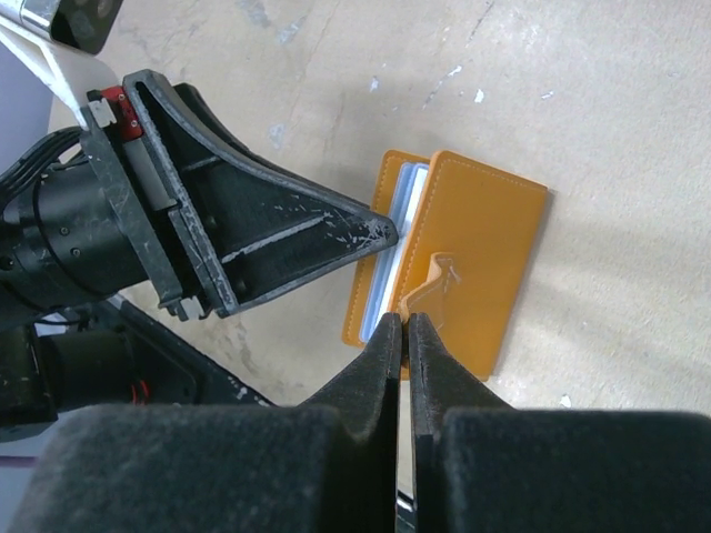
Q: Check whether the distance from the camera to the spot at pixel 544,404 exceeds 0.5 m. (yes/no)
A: no
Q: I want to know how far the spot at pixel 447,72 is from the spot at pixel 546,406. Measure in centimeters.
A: 18.7 cm
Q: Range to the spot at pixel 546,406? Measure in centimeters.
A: 23.3 cm
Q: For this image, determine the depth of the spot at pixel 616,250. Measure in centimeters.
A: 21.2 cm
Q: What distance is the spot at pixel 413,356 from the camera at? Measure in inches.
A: 4.2 in
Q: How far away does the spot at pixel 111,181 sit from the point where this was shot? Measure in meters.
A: 0.193 m
